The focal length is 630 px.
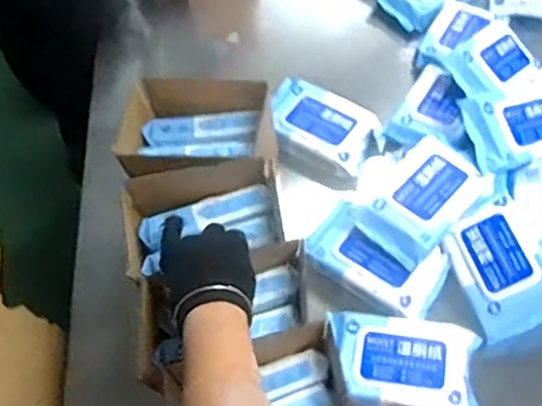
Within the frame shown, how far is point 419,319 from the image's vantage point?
2.340ft

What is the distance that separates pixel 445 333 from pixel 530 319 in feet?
0.331

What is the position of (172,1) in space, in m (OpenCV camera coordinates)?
(-0.188, -0.396, 1.298)

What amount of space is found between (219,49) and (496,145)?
0.690 metres

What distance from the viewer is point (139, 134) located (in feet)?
2.555

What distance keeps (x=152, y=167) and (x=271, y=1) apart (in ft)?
2.042

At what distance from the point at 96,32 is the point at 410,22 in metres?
0.561

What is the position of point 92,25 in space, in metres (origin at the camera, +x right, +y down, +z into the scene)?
(-0.314, -0.315, 1.189)

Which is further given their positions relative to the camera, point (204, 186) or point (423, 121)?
point (423, 121)

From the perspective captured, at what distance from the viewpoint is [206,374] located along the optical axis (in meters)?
0.417

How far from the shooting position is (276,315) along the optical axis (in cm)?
64.3

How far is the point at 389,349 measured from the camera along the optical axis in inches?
27.10

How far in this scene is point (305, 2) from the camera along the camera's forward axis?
1.208 meters

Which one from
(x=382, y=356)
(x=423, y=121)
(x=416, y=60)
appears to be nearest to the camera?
(x=382, y=356)

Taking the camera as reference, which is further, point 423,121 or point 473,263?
point 423,121

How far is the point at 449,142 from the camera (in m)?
0.847

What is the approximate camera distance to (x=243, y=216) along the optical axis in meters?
0.694

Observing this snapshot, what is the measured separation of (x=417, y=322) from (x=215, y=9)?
2.598 ft

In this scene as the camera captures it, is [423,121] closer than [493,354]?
No

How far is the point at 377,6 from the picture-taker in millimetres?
1077

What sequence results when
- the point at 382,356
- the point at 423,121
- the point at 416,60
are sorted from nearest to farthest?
the point at 382,356 → the point at 423,121 → the point at 416,60

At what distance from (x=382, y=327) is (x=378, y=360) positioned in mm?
41

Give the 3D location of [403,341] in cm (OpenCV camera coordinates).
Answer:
(15.2, 15.8, 69.3)
